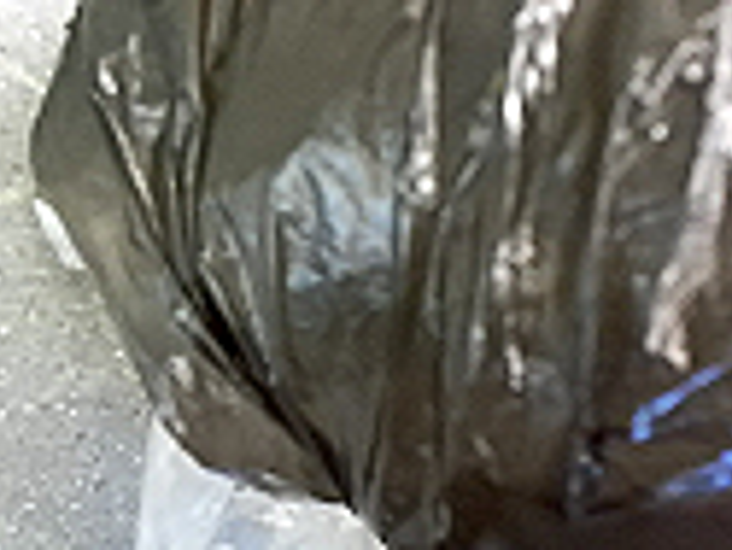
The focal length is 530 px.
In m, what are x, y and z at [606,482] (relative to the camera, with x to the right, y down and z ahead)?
(0.061, 0.053, 0.139)

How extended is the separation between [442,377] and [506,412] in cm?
1.7

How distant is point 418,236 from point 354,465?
2.82 inches

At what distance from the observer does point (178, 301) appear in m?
0.169

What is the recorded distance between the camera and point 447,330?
13.0 centimetres

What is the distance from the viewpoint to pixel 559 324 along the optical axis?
0.412 feet

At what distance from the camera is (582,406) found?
0.127 meters

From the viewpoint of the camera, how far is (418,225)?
0.421ft

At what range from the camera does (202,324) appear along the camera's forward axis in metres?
0.167

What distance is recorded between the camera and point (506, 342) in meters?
0.128

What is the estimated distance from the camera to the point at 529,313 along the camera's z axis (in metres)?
0.126

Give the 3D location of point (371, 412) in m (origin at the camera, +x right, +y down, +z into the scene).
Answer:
(0.001, 0.037, 0.142)

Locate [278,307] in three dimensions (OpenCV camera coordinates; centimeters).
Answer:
(-2.4, 0.9, 14.2)

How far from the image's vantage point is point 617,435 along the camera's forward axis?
0.422ft
